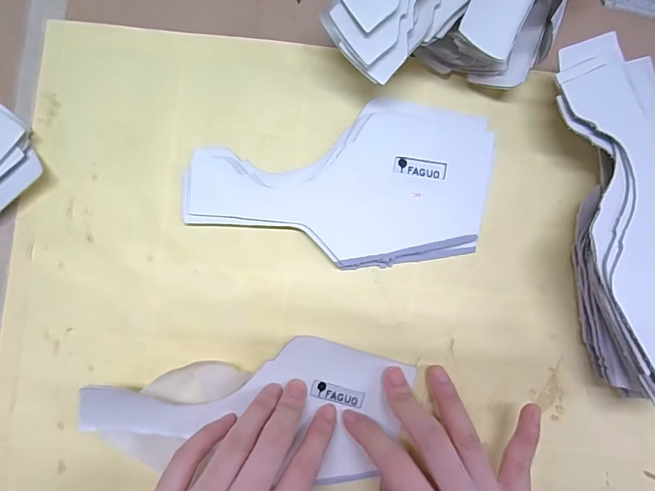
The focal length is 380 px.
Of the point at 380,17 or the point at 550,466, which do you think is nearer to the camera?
the point at 380,17

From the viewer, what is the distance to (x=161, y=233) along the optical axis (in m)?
0.253

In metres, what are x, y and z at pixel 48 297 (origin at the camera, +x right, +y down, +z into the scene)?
(-0.181, 0.034, 0.249)

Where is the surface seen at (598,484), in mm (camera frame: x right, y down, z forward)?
(178, 157, 253)

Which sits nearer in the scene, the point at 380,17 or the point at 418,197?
the point at 380,17

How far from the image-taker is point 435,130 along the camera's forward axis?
10.05 inches

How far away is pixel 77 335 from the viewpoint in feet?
0.812

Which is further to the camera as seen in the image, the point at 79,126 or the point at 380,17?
the point at 79,126

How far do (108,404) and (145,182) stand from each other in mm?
139

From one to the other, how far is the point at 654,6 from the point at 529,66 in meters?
0.119

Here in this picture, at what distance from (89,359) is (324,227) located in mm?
172

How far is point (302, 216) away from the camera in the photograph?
24.9 cm

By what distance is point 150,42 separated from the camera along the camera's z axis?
0.256m

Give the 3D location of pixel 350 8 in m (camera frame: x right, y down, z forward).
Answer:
(0.013, -0.132, 0.214)

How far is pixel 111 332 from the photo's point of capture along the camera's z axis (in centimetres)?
24.9

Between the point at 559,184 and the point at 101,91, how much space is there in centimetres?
31.6

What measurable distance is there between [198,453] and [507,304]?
0.693 ft

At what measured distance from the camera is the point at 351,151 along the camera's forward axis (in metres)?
0.252

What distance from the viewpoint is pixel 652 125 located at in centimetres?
23.5

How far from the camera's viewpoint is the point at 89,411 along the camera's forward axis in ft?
0.729

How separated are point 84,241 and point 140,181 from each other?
0.173 ft
